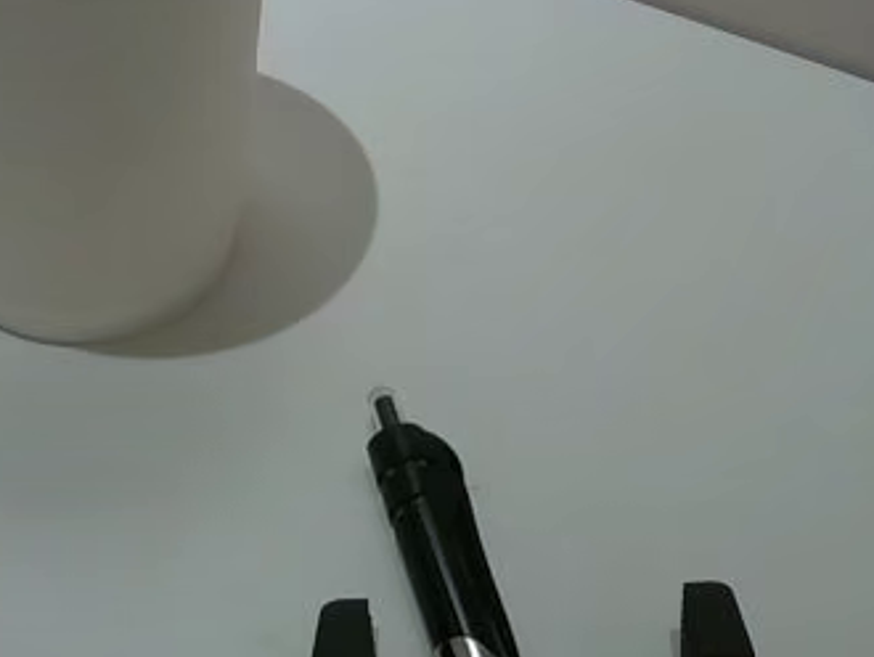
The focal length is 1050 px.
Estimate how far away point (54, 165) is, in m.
0.17
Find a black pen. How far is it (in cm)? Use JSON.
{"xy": [419, 475], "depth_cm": 19.1}
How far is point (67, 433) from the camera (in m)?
0.20
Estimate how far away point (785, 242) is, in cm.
25.0
